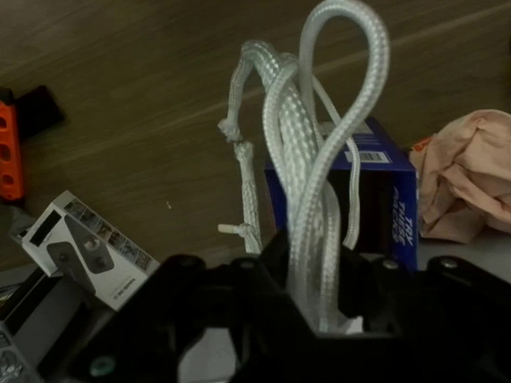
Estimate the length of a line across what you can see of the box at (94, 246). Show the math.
Physical size ≈ 12.0 cm
Endpoints: (70, 276), (112, 225)
Apparent size = √((112 − 70)² + (276 − 225)²) = 66 px
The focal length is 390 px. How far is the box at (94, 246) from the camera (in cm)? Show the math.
Depth = focal length × physical size / apparent size = 390 × 12.0 / 66 = 70.9 cm
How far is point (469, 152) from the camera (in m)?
0.564
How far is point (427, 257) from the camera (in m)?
0.666
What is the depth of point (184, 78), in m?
0.625
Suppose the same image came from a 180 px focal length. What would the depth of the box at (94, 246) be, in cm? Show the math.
Depth = focal length × physical size / apparent size = 180 × 12.0 / 66 = 32.7 cm
